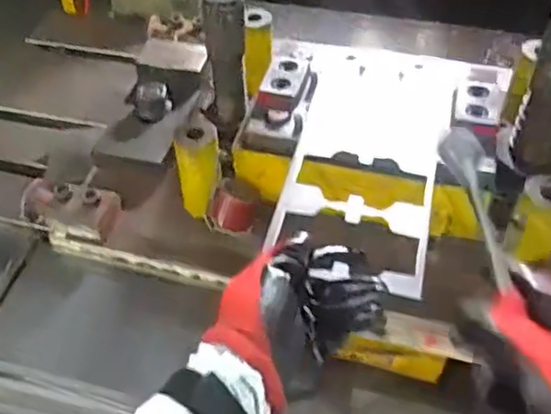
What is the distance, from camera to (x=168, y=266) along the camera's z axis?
57.9cm

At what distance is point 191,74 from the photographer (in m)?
0.699

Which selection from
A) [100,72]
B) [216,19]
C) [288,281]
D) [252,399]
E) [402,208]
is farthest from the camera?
[100,72]

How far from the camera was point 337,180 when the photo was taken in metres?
0.578

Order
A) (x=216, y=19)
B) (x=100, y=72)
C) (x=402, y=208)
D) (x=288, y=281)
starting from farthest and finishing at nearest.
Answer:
1. (x=100, y=72)
2. (x=216, y=19)
3. (x=402, y=208)
4. (x=288, y=281)

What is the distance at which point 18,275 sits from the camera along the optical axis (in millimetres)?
572

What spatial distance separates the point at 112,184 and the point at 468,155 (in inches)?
14.66

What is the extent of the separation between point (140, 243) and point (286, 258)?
241 mm

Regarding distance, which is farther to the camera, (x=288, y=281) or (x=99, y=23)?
(x=99, y=23)

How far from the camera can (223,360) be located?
36.6cm

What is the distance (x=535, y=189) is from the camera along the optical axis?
503 millimetres

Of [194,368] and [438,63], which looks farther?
[438,63]

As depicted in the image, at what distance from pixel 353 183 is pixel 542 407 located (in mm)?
283

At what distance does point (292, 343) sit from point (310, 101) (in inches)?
10.64

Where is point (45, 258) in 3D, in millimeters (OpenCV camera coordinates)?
(-224, 50, 587)

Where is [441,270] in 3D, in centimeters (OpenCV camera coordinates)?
(15.0, 5.7, 57.0)

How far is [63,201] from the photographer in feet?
1.895

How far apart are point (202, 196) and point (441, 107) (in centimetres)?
24.0

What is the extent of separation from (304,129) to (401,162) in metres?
0.092

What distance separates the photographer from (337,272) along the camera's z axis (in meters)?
0.458

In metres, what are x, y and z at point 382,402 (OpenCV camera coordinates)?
(0.101, 0.186, 0.602)

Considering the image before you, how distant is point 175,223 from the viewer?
63.3cm

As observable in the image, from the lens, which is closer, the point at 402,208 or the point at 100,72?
the point at 402,208
